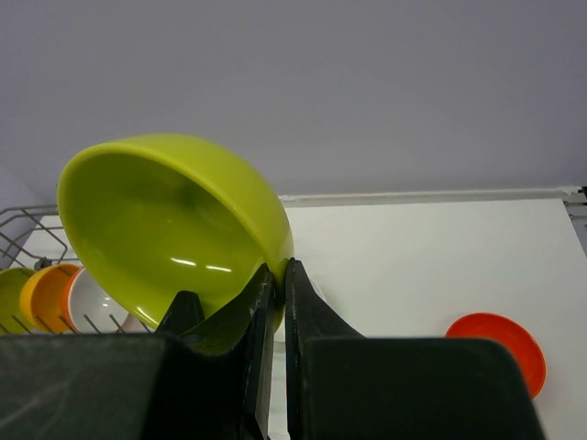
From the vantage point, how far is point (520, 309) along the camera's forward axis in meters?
0.514

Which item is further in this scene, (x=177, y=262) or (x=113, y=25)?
(x=113, y=25)

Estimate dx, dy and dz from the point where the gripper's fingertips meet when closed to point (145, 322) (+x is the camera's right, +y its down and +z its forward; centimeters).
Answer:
(-7.3, 3.3, 3.9)

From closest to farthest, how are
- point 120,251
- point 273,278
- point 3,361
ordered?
1. point 3,361
2. point 273,278
3. point 120,251

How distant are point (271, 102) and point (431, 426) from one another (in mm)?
579

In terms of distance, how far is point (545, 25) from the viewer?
1.396 ft

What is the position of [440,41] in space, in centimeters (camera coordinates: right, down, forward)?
(18.6, -23.1, 45.8)

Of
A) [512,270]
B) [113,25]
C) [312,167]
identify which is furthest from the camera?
[312,167]

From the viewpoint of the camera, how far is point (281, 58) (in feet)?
1.659

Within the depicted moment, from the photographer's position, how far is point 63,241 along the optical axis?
30.54 inches

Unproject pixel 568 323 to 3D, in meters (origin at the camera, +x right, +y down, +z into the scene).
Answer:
(0.374, 0.138, 0.491)

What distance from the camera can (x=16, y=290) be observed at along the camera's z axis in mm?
594

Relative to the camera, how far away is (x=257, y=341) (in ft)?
0.249

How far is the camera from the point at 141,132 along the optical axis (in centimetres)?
65.6

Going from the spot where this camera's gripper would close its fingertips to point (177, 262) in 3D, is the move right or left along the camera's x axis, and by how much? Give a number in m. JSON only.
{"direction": "left", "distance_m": 0.061}

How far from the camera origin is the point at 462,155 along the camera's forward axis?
60.3 centimetres

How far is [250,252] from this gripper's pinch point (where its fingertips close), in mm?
48

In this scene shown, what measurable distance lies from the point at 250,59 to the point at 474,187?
1.475ft

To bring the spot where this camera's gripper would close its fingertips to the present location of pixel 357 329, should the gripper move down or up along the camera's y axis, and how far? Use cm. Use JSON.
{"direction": "down", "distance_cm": 14.1}

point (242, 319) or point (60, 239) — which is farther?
point (60, 239)

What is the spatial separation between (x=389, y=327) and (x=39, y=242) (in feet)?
2.507

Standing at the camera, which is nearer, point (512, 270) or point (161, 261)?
point (161, 261)

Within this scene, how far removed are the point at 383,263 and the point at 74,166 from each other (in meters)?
0.526

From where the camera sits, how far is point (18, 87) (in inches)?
24.06

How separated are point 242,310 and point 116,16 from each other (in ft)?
1.800

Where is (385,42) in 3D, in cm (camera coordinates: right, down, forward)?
(11.8, -23.5, 46.9)

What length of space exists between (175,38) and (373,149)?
0.350 m
